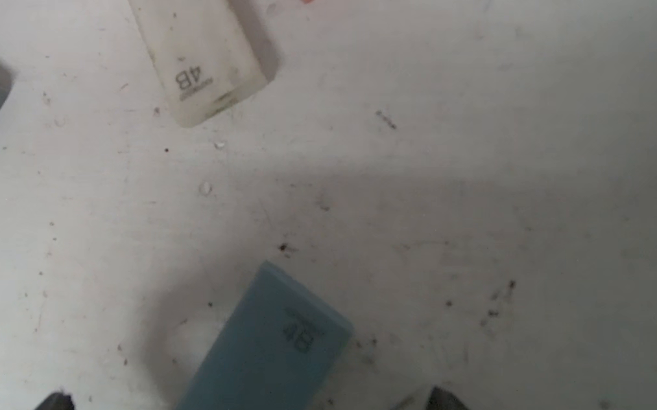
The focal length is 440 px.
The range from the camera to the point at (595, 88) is 10.9 cm.
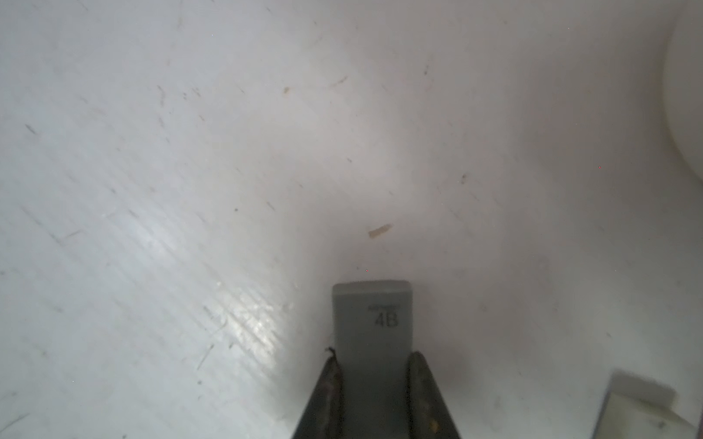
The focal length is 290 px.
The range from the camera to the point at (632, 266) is 9.5 cm.
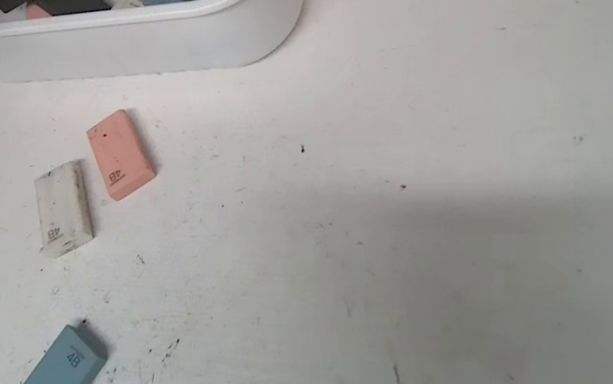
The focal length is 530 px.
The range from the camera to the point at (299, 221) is 25.8 cm.
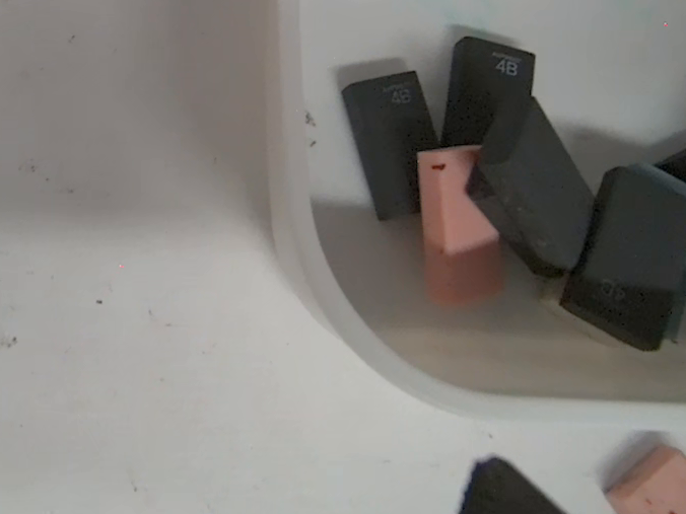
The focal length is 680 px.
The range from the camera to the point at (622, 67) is 28.1 cm.
